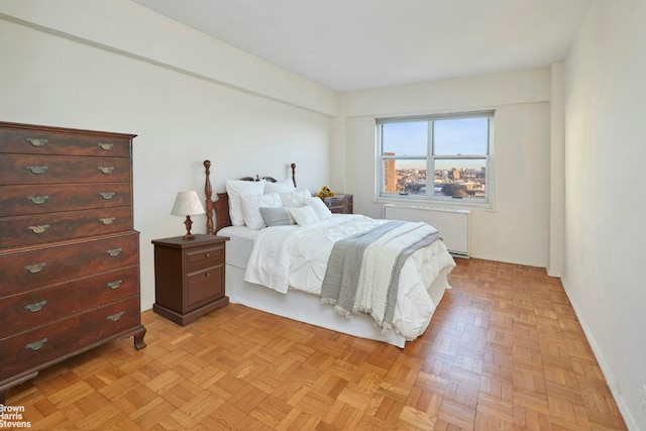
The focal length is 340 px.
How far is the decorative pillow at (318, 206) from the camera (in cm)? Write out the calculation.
Edge pixels: (308, 197), (328, 217)
Real size ≈ 33.0 cm
Size in pixels = √((328 − 308)² + (217 − 197)²) = 28 px
Distance = focal length × real size / size in pixels = 340 × 33.0 / 28 = 400.7 cm
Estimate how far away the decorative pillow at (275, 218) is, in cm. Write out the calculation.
Edge pixels: (259, 208), (294, 223)
Real size ≈ 39.6 cm
Size in pixels = √((294 − 259)² + (223 − 208)²) = 38 px
Distance = focal length × real size / size in pixels = 340 × 39.6 / 38 = 354.3 cm
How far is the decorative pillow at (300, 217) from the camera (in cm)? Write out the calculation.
Edge pixels: (285, 208), (318, 220)
Real size ≈ 36.7 cm
Size in pixels = √((318 − 285)² + (220 − 208)²) = 35 px
Distance = focal length × real size / size in pixels = 340 × 36.7 / 35 = 356.5 cm
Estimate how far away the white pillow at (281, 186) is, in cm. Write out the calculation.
Edge pixels: (264, 191), (295, 186)
Real size ≈ 38.2 cm
Size in pixels = √((295 − 264)² + (191 − 186)²) = 31 px
Distance = focal length × real size / size in pixels = 340 × 38.2 / 31 = 419.0 cm
